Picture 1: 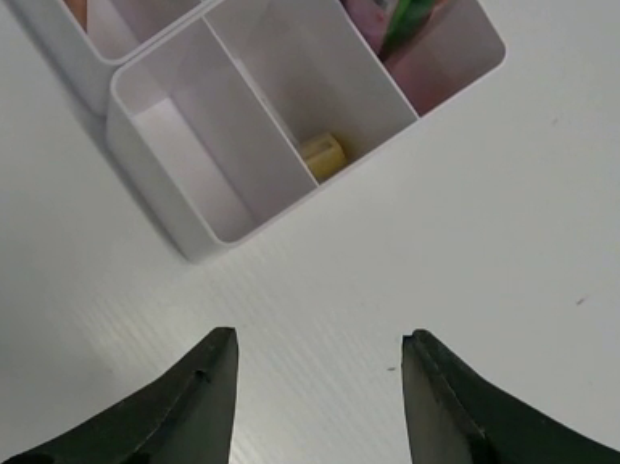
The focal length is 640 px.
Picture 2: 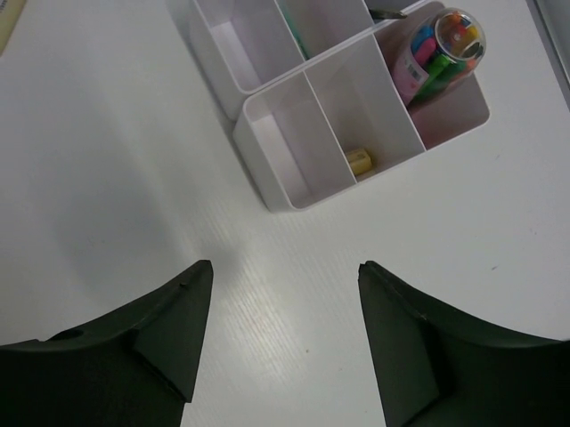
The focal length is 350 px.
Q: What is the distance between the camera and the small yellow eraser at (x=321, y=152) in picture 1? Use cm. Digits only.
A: 33.3
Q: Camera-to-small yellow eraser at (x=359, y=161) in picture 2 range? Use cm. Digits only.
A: 30.4
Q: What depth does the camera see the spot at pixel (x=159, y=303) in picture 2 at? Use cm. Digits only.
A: 9.6
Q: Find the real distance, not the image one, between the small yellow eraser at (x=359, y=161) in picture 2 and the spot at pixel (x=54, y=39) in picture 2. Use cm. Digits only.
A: 27.2
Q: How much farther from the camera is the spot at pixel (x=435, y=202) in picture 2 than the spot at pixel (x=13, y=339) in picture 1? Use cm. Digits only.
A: 7.6
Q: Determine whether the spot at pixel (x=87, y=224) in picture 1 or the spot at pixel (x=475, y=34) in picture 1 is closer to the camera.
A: spot at pixel (x=475, y=34) in picture 1
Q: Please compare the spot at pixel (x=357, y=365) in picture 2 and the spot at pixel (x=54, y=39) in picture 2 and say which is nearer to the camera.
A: spot at pixel (x=54, y=39) in picture 2
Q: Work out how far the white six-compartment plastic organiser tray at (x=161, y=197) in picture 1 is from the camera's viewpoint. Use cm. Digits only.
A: 31.8
